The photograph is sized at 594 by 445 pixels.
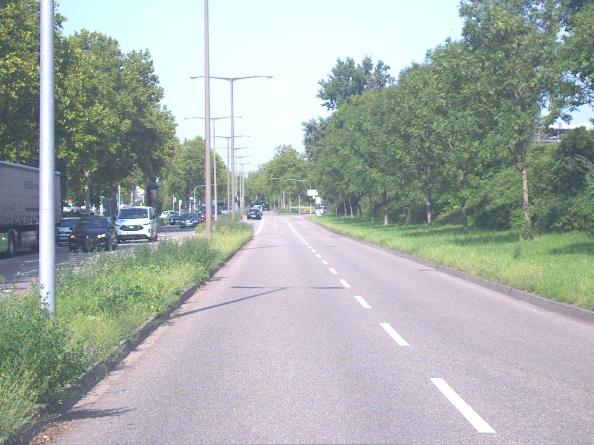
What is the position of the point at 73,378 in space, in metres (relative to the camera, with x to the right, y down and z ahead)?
(-1.57, 1.09, 8.98)

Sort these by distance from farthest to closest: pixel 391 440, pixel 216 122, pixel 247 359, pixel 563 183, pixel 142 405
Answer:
pixel 563 183
pixel 216 122
pixel 247 359
pixel 142 405
pixel 391 440

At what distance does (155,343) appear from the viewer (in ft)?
50.0

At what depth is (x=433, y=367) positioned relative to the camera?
13524mm

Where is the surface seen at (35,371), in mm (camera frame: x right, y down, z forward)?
(-1788, 1010, 8730)

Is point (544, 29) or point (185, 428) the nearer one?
point (185, 428)

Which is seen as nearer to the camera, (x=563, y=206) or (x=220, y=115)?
(x=220, y=115)

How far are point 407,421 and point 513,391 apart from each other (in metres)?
2.04

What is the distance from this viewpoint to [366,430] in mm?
9412

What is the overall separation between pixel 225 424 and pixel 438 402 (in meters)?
2.07

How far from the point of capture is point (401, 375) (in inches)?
502

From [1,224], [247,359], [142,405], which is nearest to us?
[142,405]

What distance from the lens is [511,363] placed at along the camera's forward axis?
45.9 feet

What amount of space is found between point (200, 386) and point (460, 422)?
3003 millimetres

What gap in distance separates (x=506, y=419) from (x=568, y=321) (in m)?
10.5

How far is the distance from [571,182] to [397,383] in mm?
49637

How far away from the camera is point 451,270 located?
35.3 metres

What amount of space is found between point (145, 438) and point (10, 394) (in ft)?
3.27

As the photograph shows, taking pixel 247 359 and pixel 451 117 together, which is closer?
pixel 247 359

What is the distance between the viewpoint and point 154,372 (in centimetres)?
1275

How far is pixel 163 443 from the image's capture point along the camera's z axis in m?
8.88

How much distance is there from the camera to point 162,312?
16.9 m

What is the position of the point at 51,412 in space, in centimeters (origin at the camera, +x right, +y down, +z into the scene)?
(-172, 133, 897)
